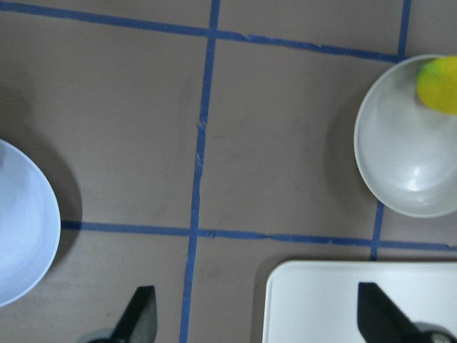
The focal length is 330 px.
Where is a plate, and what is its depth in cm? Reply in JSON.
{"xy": [405, 141], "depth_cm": 42.2}
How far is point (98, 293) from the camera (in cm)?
40.0
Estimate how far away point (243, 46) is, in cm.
39.2
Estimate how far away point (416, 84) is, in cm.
39.9
